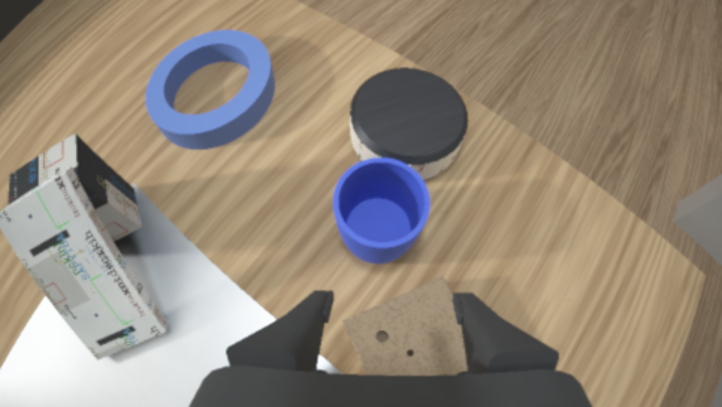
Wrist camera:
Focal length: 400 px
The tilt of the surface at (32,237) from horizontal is 48°.
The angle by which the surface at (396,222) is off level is 0°.
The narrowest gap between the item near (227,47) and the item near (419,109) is 7 centimeters.
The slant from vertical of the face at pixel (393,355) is 90°.
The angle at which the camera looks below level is 68°.
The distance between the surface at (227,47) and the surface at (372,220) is 20 centimeters.
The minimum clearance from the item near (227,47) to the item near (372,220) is 10 centimeters.
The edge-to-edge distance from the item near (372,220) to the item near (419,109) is 1 centimeter.
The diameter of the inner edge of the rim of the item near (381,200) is 5 centimeters.
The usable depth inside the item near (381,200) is 5 centimeters.
